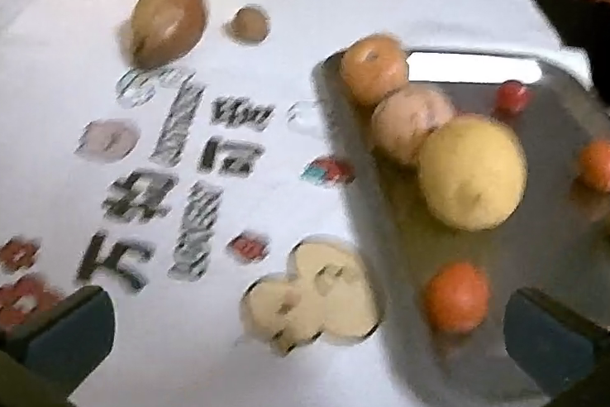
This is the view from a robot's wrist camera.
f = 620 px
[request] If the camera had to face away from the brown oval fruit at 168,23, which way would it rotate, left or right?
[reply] right
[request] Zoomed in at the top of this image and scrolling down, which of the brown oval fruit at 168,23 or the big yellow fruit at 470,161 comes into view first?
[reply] the brown oval fruit
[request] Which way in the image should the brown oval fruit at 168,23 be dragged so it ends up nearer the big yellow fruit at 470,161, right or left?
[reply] right
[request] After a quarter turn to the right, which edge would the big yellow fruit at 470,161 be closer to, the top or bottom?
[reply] bottom
